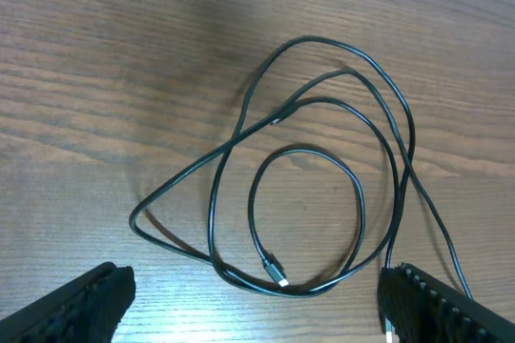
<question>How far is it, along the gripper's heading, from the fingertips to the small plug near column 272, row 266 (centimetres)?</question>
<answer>14.2 centimetres.</answer>
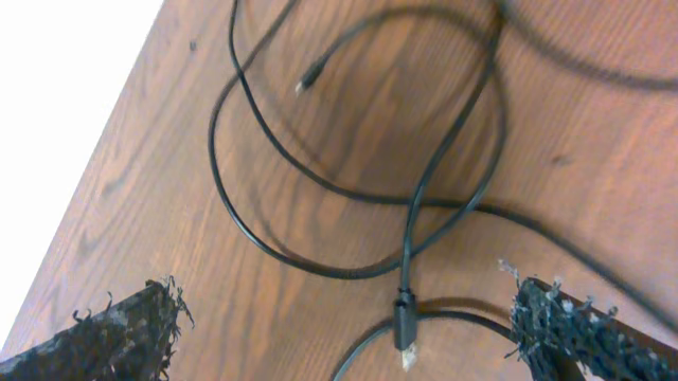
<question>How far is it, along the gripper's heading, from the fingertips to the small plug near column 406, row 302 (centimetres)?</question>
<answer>8.0 centimetres.</answer>
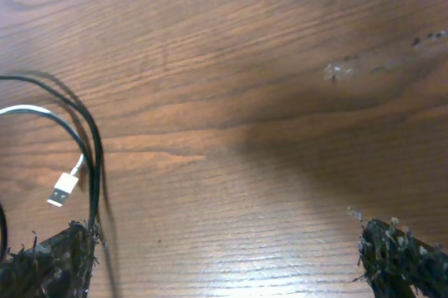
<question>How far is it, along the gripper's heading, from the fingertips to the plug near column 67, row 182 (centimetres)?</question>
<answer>14.2 centimetres.</answer>
